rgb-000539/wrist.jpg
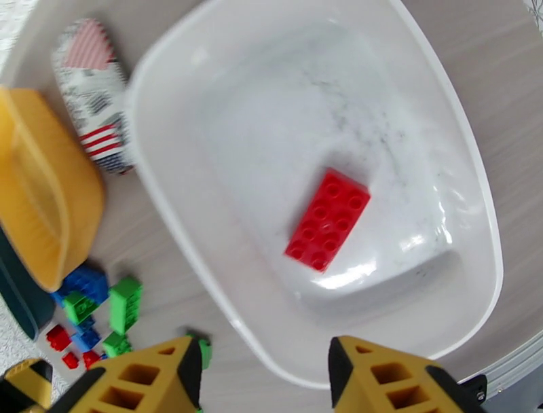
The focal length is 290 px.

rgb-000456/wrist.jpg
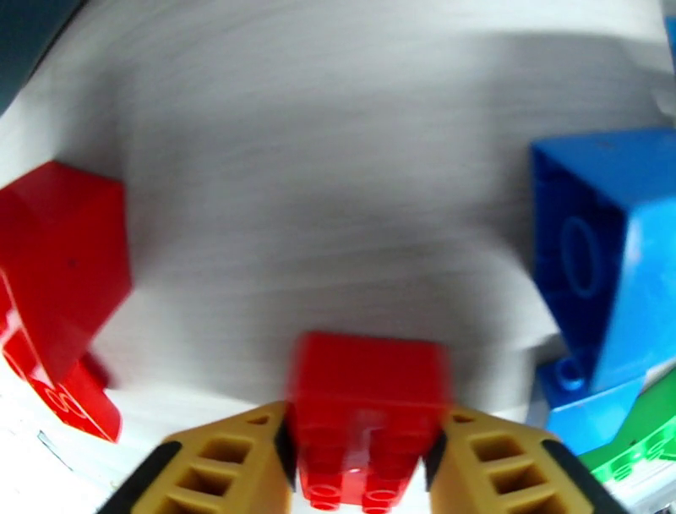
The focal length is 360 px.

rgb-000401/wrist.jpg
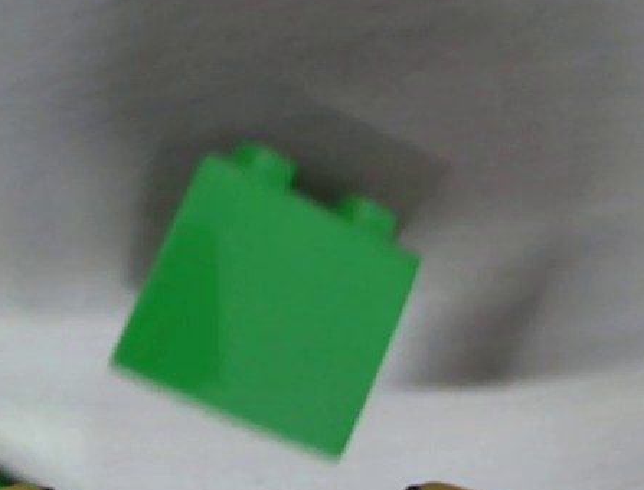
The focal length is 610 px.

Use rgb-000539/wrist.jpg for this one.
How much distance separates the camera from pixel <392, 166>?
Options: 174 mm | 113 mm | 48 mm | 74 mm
174 mm

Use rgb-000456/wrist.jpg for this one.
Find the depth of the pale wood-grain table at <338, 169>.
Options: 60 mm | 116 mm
60 mm

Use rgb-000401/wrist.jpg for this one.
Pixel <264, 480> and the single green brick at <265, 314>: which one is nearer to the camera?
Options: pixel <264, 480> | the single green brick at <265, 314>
the single green brick at <265, 314>

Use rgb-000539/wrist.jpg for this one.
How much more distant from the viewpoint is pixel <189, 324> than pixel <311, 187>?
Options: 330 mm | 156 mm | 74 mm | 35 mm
74 mm

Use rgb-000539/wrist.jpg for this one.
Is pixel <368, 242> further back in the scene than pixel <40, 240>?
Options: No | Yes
No

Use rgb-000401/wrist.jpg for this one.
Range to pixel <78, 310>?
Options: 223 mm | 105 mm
105 mm

